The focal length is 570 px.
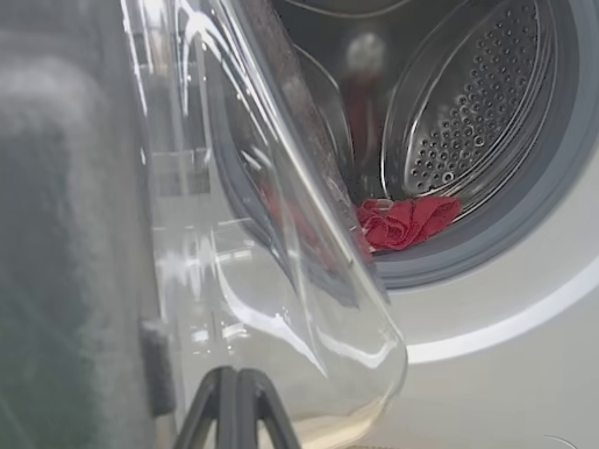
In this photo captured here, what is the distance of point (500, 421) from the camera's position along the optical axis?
1.903 ft

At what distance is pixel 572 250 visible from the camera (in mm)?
528

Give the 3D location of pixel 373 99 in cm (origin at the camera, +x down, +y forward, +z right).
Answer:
(-16.3, 82.2, 9.8)

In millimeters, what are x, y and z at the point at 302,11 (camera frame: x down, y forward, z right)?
(-267, 780, 2)

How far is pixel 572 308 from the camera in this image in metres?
0.53

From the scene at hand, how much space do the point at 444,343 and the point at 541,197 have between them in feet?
0.52

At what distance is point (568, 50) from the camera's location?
47.5 centimetres

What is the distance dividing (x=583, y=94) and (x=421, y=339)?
24.4 cm

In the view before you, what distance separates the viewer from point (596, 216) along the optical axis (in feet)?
1.70

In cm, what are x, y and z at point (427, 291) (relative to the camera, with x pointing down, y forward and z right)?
(6.6, 54.6, 11.9)

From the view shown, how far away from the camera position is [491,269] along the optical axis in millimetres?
537

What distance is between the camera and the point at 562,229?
52.2cm

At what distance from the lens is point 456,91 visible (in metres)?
0.80

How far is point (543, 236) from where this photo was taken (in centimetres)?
52.4
